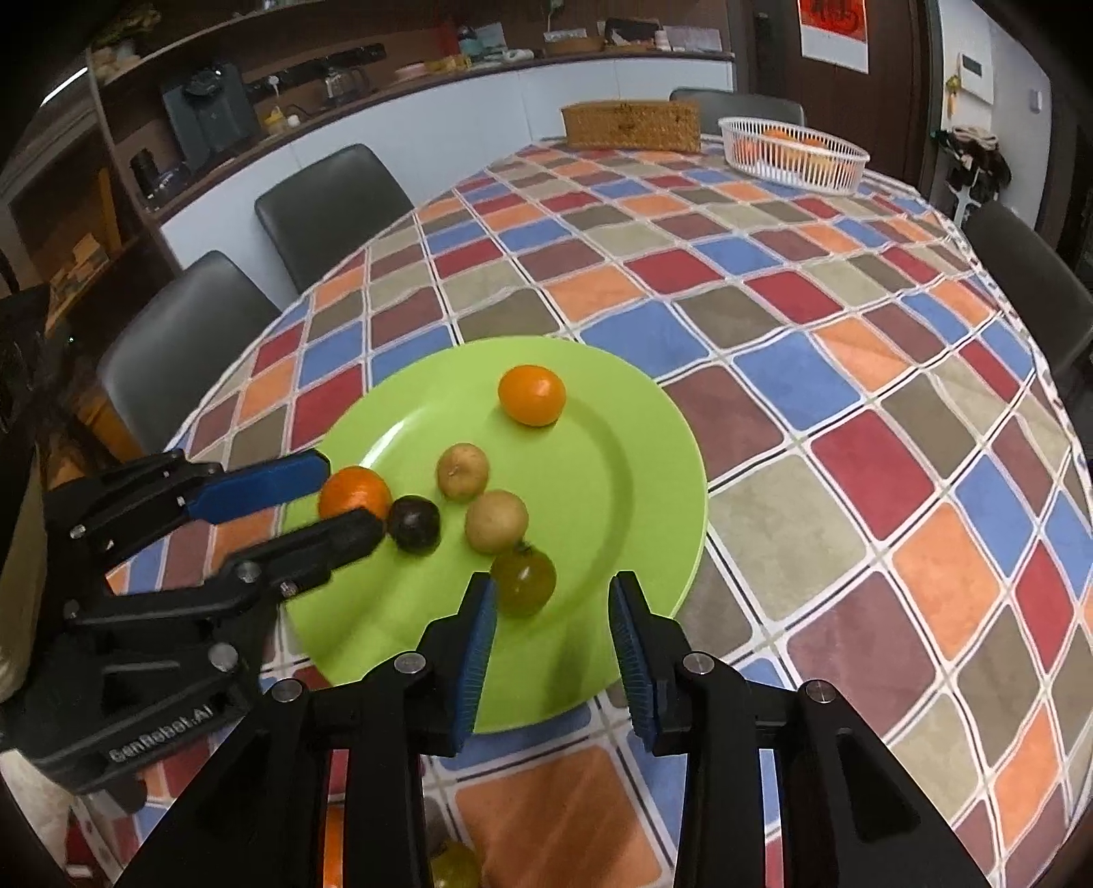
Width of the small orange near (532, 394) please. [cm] Close to 3.6 centimeters.
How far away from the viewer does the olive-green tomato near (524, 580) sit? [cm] Depth: 15.4 centimeters.
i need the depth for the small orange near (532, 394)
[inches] The camera is 8.3 inches from the small orange near (532, 394).
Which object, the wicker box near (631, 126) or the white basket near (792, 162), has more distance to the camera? That would be the wicker box.
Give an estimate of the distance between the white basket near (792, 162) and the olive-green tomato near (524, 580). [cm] About 69.3 centimeters apart.
